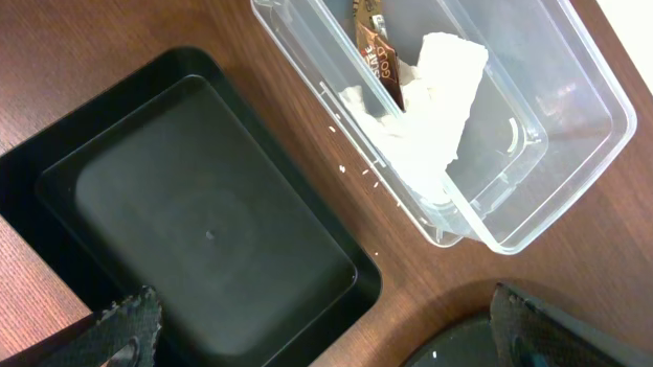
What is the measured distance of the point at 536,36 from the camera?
1.046 ft

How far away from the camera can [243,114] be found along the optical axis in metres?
0.308

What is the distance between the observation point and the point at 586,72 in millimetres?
299

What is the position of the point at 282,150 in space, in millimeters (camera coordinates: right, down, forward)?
(-39, -30, 303)

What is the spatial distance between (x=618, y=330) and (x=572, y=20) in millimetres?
373

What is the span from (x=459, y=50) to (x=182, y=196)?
0.992 feet

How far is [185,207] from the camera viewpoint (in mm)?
304

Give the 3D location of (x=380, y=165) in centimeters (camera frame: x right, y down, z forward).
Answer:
(5.5, -1.8, 34.5)

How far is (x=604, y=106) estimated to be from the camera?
301 mm

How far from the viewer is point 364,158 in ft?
1.124

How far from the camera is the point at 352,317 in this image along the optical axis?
307 mm

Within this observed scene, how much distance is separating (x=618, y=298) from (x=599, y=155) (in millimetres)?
241

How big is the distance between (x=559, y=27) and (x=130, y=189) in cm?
40.3

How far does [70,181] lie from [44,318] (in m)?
0.113

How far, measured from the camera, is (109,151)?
0.957 ft

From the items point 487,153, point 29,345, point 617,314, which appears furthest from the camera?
point 617,314

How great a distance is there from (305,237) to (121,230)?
0.160 m

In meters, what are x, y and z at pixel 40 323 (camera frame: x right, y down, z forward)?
(-0.232, 0.114, 0.275)

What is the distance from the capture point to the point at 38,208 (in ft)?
0.899

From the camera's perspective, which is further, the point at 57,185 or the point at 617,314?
the point at 617,314

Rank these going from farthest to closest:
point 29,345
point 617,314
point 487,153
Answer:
point 617,314 → point 487,153 → point 29,345

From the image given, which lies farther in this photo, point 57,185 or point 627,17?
point 627,17

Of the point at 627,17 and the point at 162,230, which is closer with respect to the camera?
the point at 162,230
